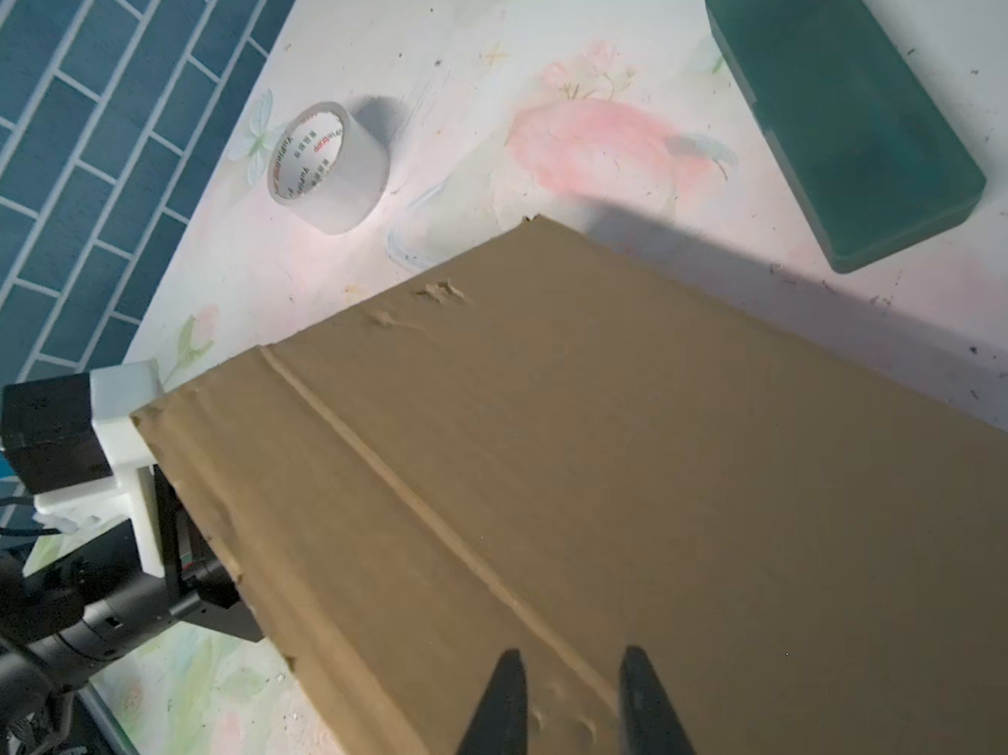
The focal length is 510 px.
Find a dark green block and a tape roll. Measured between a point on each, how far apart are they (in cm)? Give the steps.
Dark green block: pixel (882, 173), depth ≈ 25.6 cm
Tape roll: pixel (327, 176), depth ≈ 40.6 cm
Offset in the image plane ≈ 35.1 cm
Depth offset = 40.6 − 25.6 = 15.0 cm
Total distance = √(offset in the image plane² + depth offset²) = √(35.1² + 15.0²) = 38.2 cm
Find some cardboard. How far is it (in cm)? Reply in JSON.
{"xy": [544, 460], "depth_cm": 18.0}
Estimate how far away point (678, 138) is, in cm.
33.8
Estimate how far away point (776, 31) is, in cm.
30.0
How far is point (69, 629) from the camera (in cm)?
23.3
